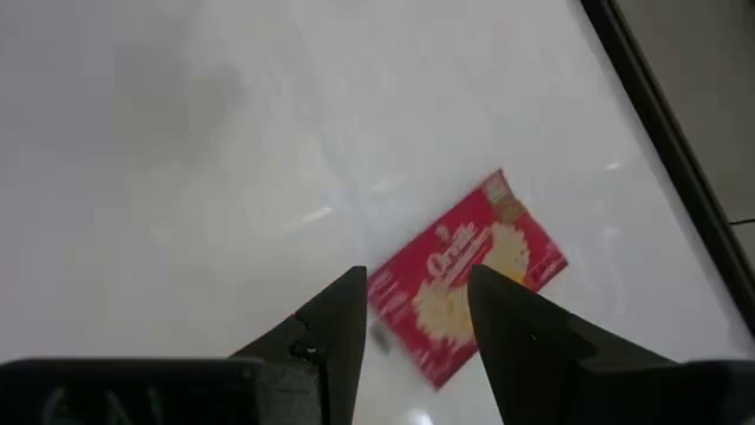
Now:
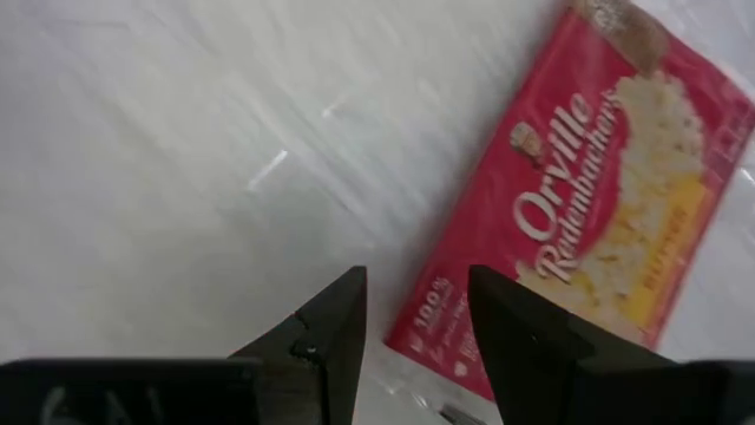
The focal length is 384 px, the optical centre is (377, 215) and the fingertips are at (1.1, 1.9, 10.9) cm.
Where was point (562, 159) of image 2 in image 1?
[456, 247]
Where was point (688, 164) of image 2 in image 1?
[518, 270]
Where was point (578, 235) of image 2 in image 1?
[454, 280]
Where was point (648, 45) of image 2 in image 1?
[511, 213]
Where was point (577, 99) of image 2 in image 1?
[471, 224]
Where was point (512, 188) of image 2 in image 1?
[430, 250]
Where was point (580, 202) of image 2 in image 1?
[459, 267]
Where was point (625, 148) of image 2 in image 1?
[488, 252]
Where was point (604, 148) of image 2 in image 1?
[478, 248]
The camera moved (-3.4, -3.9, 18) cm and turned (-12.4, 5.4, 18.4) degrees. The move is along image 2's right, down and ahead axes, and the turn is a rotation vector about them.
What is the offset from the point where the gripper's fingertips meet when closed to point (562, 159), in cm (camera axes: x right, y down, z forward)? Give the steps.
Match in image 1: (456, 247)
Lens distortion: small
With the camera's turn undone = (456, 247) rotated by (12.4, -5.4, -18.4) degrees = (413, 144)
Shift in x = 413 − 562 = -149 px
Pixels from centre = 413 − 377 = 36 px
Depth = (focal length × move right − pixels from centre × move ahead) / shift = (384 × (-3.4) − 36 × 18) / (-149) = (-1305.6 − 648) / (-149) = -1953.6 / (-149) = 13.1 cm
Right of the camera = (x − centre x) × depth / focal length = (562 − 377) × 13.1 / 384 = 6.3 cm
Down from the camera = (y − centre y) × depth / focal length = (159 − 215) × 13.1 / 384 = -1.9 cm
Offset = (right, down, depth) − fingertips = (6.3, -1.9, 13.1) − (1.1, 1.9, 10.9) = (5.2, -3.8, 2.2) cm
Is that point where the fingertips would close? no
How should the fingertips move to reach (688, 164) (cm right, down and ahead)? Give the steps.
Match in image 1: (518, 270)
Lens distortion: small
With the camera's turn undone = (518, 270) rotated by (12.4, -5.4, -18.4) degrees = (476, 147)
Shift in x = 476 − 688 = -212 px
Pixels from centre = 476 − 377 = 99 px
Depth = (focal length × move right − pixels from centre × move ahead) / shift = (384 × (-3.4) − 99 × 18) / (-212) = (-1305.6 − 1782) / (-212) = -3087.6 / (-212) = 14.6 cm
Right of the camera ≈ 12.0 cm
Down from the camera ≈ -2.0 cm
Offset = (right, down, depth) − fingertips = (12.0, -2.0, 14.6) − (1.1, 1.9, 10.9) = (10.9, -3.9, 3.7) cm
Is that point where the fingertips would close? no
